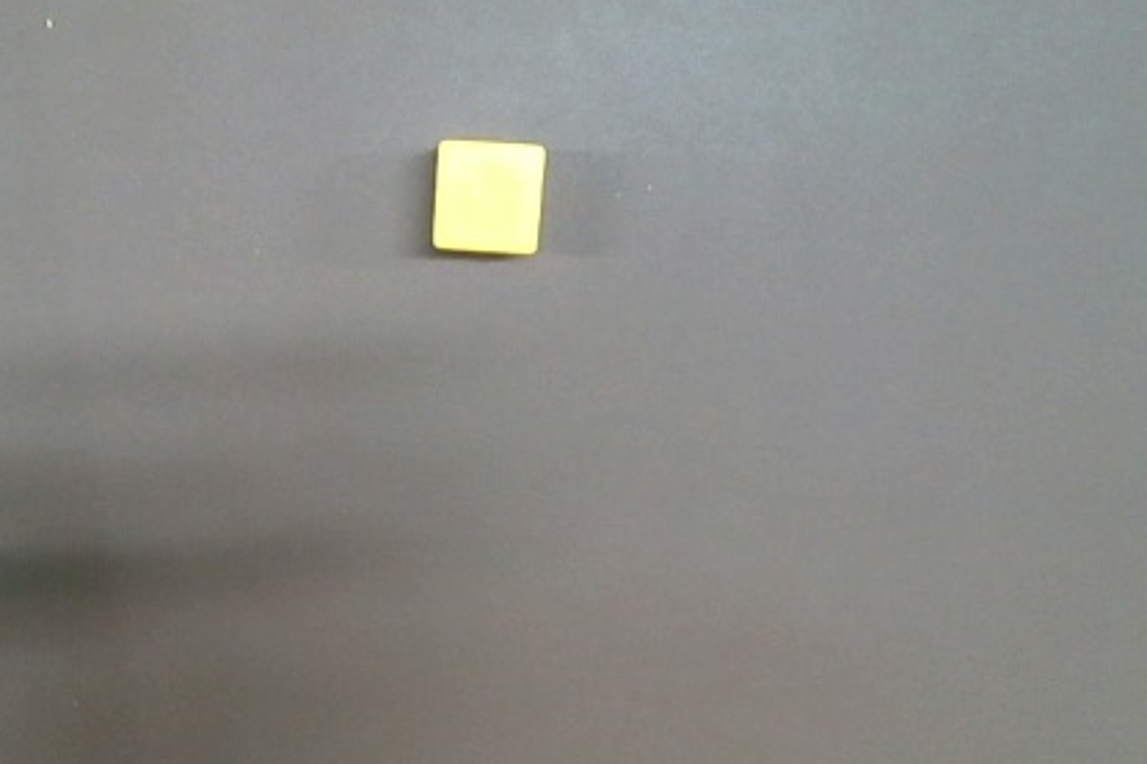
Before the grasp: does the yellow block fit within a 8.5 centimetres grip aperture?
Yes.
